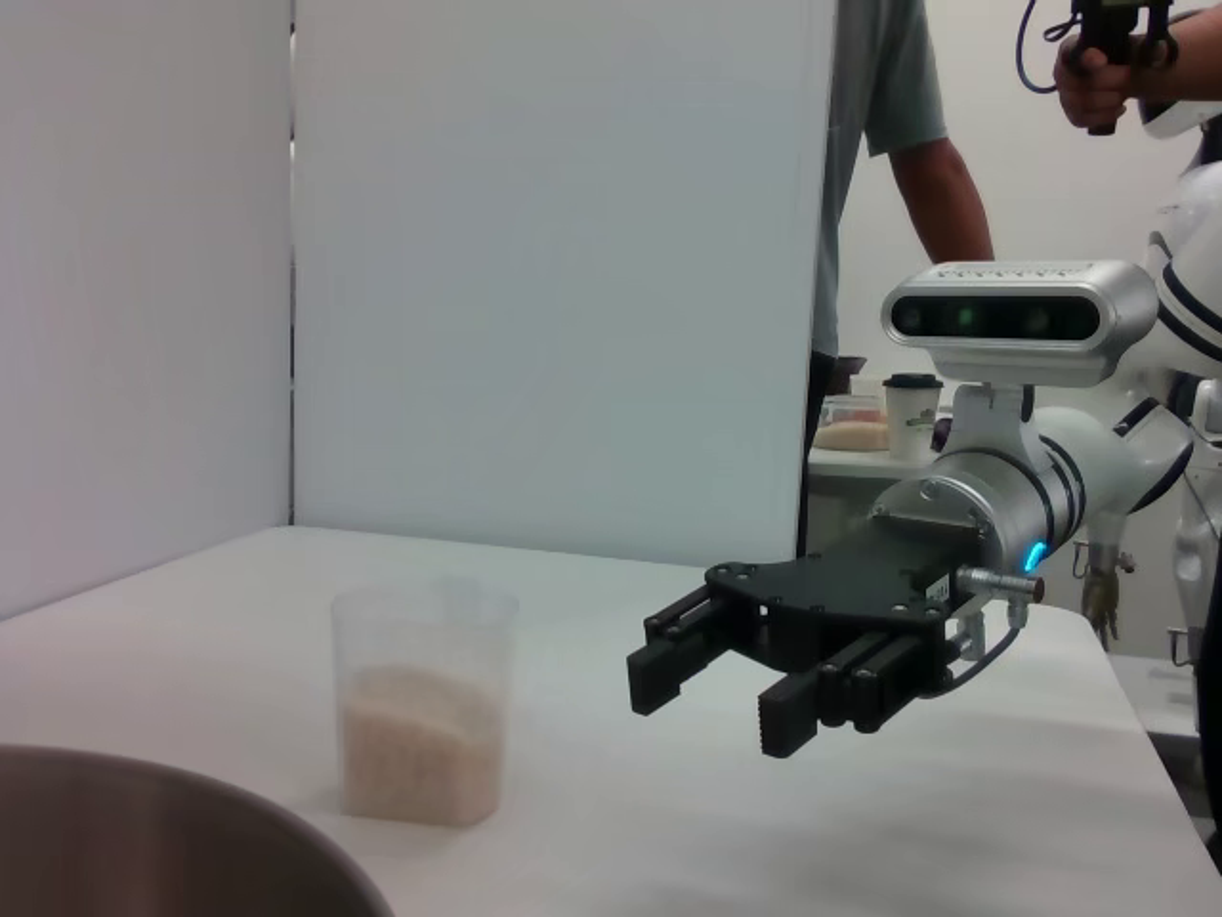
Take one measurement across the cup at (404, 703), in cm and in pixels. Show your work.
Actual size ~ 6.2 cm
Edges: (337, 703), (506, 703)
Size in the image = 506 - 337 = 169 px
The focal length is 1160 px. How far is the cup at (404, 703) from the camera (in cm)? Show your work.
Distance = focal length * actual size / size in the image = 1160 * 6.2 / 169 = 42.6 cm
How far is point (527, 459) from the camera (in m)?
0.854
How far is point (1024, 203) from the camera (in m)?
2.011
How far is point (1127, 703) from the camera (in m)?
0.581
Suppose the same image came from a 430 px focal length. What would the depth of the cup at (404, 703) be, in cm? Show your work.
Distance = focal length * actual size / size in the image = 430 * 6.2 / 169 = 15.8 cm
